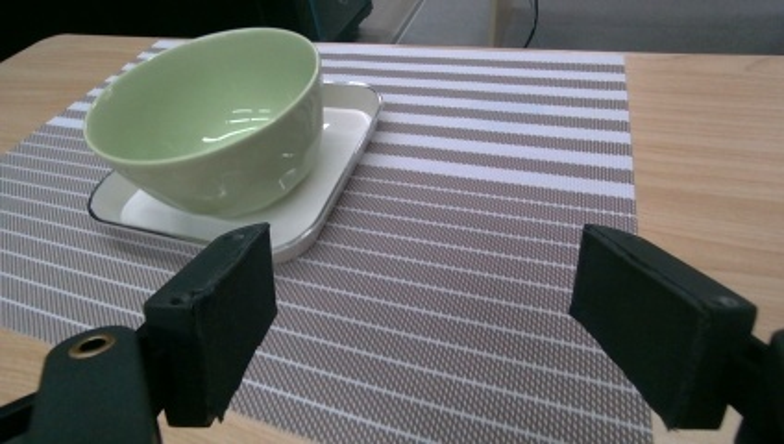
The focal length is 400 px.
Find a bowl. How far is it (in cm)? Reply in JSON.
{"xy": [206, 121], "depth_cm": 26.9}
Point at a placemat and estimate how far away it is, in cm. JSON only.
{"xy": [426, 346], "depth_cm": 17.1}
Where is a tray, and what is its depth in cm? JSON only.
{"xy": [121, 206], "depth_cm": 24.9}
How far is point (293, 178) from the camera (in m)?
0.218
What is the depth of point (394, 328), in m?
0.179
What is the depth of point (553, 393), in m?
0.153
